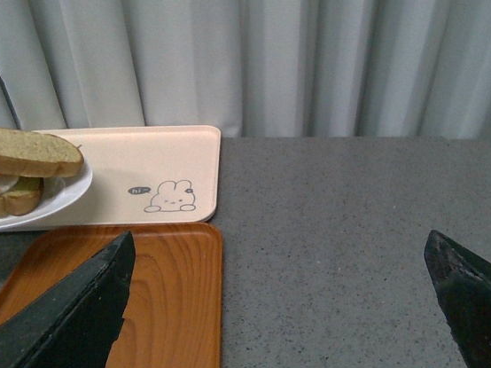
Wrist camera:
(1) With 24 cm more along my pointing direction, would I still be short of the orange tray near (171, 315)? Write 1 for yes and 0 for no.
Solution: 0
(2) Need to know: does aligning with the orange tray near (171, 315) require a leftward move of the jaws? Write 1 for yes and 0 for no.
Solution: 1
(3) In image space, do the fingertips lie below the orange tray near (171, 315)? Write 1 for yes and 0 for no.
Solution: 0
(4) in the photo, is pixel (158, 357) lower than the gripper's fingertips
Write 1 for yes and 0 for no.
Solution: 1
